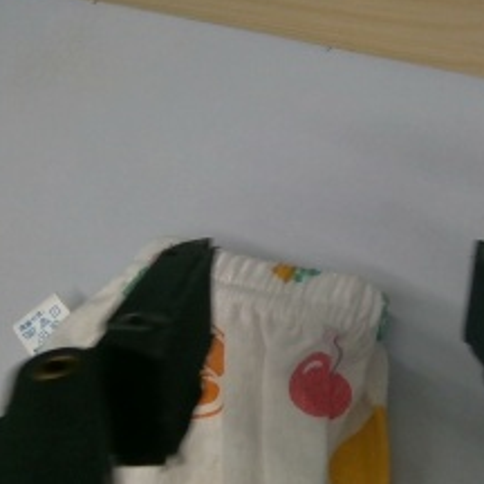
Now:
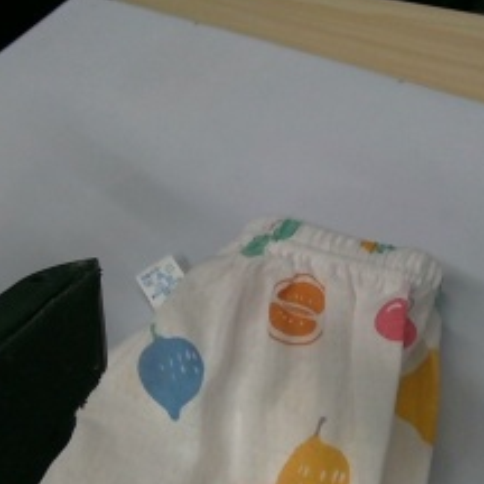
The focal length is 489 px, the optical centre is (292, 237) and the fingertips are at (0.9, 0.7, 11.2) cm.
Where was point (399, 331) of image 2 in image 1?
[322, 401]
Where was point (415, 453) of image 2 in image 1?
out of view
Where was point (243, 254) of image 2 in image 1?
[125, 295]
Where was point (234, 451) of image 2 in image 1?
out of view
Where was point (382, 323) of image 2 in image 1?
[298, 390]
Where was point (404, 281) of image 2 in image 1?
[327, 323]
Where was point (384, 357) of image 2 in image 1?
[303, 440]
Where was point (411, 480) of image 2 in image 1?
out of view
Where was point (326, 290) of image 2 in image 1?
[227, 341]
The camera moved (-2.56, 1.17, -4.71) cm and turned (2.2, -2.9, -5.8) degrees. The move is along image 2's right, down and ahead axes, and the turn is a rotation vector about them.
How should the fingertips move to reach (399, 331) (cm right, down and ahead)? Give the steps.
In image 1: (322, 401)
Lens distortion: small
Without the rotation = (322, 401) rotated by (-2.2, 2.9, 5.8) degrees = (329, 426)
Parallax in y = 426 − 331 = 95 px
Pixels from centre = 426 − 237 = 189 px
Depth = (focal length × move down − pixels from centre × move ahead) ÷ parallax = (489 × 1.17 − 189 × (-4.71)) ÷ 95 = (572.13 − (-890.19)) ÷ 95 = 1462.32 ÷ 95 = 15.4 cm
Right of the camera = (x − centre x) × depth ÷ focal length = (399 − 292) × 15.4 ÷ 489 = 3.4 cm
Down from the camera = (y − centre y) × depth ÷ focal length = (331 − 237) × 15.4 ÷ 489 = 3.0 cm
From the fingertips = (right, down, depth) − fingertips = (3.4, 3.0, 15.4) − (0.9, 0.7, 11.2) = (2.5, 2.3, 4.2) cm
Would the fingertips close on that exact spot? no
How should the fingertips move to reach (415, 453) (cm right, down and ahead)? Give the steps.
In image 1: out of view, so can't triangulate
Depth ≈ 15.9 cm
Right of the camera = (x − centre x) × depth ÷ focal length = (415 − 292) × 15.9 ÷ 489 = 4.0 cm
Down from the camera = (y − centre y) × depth ÷ focal length = (453 − 237) × 15.9 ÷ 489 = 7.0 cm
From the fingertips = (right, down, depth) − fingertips = (4.0, 7.0, 15.9) − (0.9, 0.7, 11.2) = (3.1, 6.3, 4.7) cm
Would the fingertips close on that exact spot? no
